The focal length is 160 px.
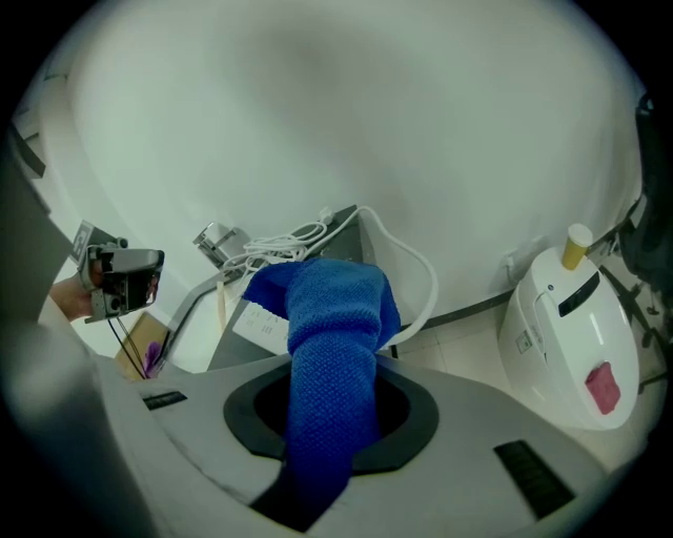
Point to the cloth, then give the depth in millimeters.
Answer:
(333, 327), 71 millimeters

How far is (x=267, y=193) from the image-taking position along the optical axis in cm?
43.0

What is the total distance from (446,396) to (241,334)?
0.265 m

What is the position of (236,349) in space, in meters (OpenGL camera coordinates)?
(-0.175, -0.140, -0.235)

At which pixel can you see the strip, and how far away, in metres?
[255,321], 0.223 metres

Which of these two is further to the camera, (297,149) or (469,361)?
(469,361)

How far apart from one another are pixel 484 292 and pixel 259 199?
1114mm

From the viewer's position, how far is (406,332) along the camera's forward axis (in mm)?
140

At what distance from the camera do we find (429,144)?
32.4 centimetres

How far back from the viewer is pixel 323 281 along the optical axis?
3.49 inches

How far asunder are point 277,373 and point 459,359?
1108 millimetres

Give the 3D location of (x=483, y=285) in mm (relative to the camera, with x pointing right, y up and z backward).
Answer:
(744, -82, -639)

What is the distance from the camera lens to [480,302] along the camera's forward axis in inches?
28.54

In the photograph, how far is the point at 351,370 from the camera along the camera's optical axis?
0.198 feet

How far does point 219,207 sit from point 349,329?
61.2cm

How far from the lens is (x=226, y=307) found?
1.650 ft

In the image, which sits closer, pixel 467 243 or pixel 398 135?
pixel 398 135

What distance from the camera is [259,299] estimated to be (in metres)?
0.104

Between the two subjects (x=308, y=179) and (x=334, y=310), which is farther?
(x=308, y=179)
